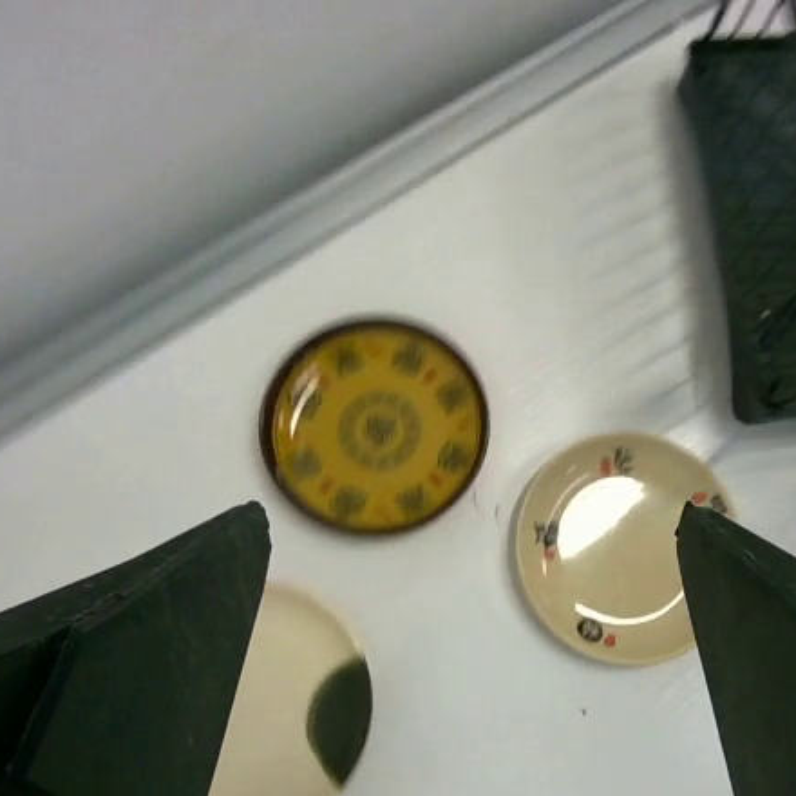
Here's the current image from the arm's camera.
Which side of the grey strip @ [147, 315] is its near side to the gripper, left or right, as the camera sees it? right
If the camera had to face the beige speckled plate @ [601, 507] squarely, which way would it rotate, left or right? right
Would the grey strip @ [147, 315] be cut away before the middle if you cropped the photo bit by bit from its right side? no
